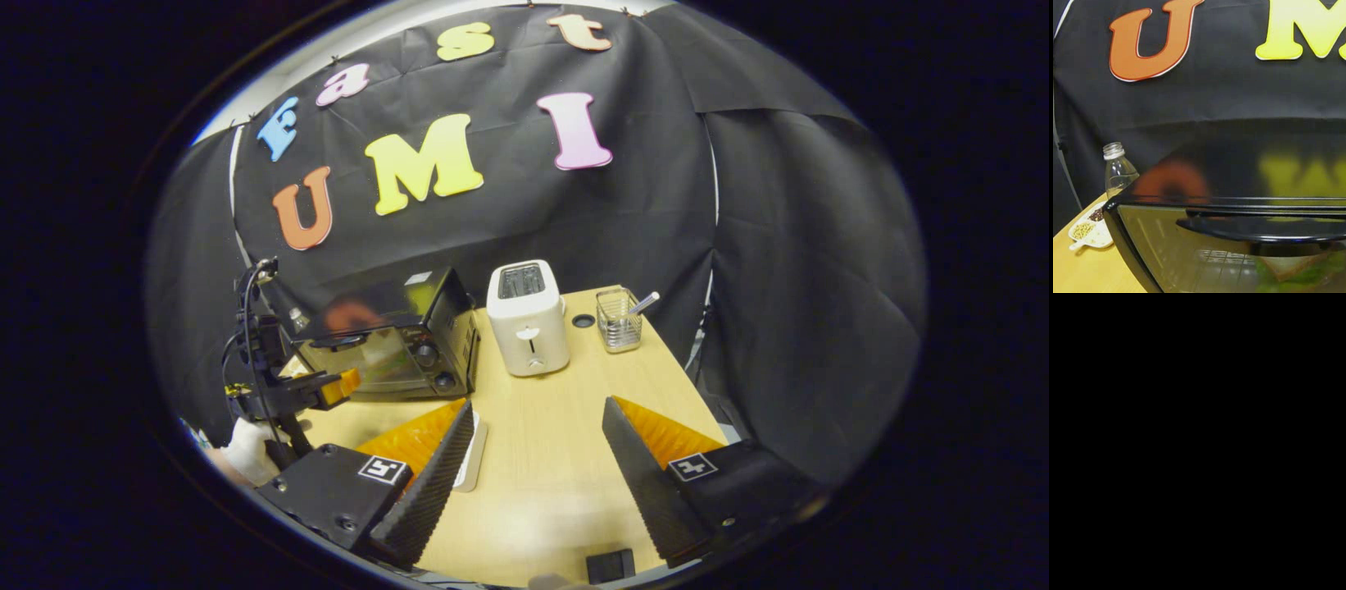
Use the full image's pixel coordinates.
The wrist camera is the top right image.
Q: Checking: how far is the surface at x=1228, y=145 from my camera right now?
A: About 0.308m
Q: Distance, the surface at x=1117, y=214 to the surface at x=1332, y=226?
A: About 0.175m
Q: Which has the larger depth value, the surface at x=1319, y=189 or the surface at x=1332, y=226?
A: The surface at x=1319, y=189
Q: Tell me: the surface at x=1305, y=32 or the surface at x=1117, y=214, which is nearer the camera?
A: The surface at x=1117, y=214
Q: Quick one: depth of the surface at x=1219, y=167?
A: About 0.230m
Q: Could you estimate how far the surface at x=1311, y=151 is from the camera?
A: About 0.237m
Q: The surface at x=1305, y=32 to the surface at x=1219, y=167, how far?
A: About 0.499m
